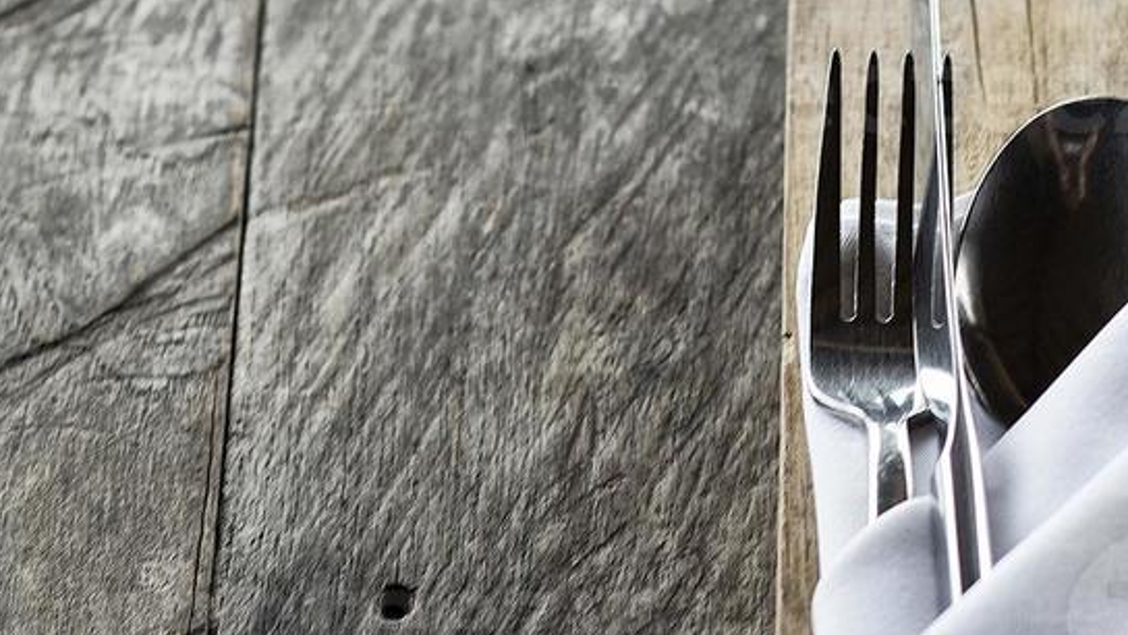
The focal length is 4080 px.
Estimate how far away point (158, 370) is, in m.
0.831
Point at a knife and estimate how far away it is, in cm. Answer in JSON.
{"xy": [932, 295], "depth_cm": 75.4}
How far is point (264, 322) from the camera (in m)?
0.834
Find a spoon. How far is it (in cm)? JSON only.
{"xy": [1073, 237], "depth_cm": 75.6}
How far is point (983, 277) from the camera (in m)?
0.756
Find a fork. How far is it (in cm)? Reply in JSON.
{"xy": [861, 291], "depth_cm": 76.0}
